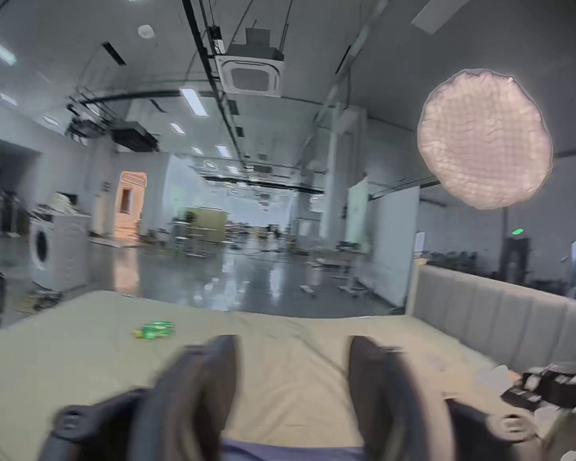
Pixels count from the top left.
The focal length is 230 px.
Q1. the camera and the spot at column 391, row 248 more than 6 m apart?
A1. No.

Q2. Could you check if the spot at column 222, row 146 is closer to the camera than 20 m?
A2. Yes.

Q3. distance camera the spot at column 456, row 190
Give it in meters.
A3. Roughly 1.22 m.

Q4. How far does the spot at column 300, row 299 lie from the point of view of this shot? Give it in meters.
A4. Roughly 3.13 m.

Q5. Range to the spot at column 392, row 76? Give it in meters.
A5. Roughly 4.48 m.

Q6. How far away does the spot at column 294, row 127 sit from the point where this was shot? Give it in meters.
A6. Roughly 7.60 m.

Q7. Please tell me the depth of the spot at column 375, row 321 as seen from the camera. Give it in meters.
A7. Roughly 1.20 m.

